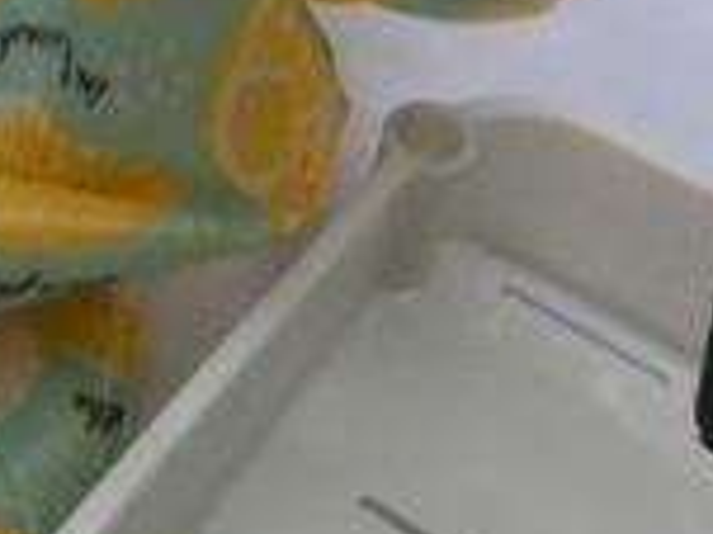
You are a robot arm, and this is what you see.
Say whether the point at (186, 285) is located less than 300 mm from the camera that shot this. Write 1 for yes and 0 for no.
1

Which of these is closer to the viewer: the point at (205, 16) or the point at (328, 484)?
the point at (205, 16)

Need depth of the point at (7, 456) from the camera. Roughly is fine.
158 mm

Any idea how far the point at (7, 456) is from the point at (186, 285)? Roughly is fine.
52 mm

